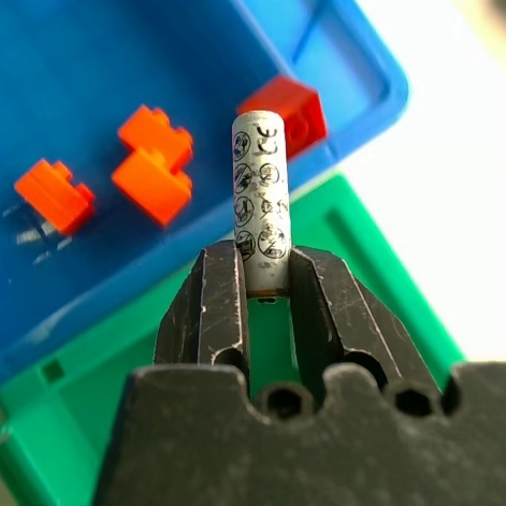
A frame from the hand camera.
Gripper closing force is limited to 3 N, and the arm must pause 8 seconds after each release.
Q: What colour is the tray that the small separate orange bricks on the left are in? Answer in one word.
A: Blue
Q: Teleop here, how wide is the battery @ column 260, row 199 so I can set the jaws? Answer in a sentence.
A: I'd estimate 0.6 inches.
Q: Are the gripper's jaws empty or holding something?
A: Holding something
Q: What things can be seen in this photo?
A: A black gripper, a battery, some orange and red toy bricks, a blue tray and a green tray are in view.
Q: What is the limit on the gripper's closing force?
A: The closing force is limited to 3 N.
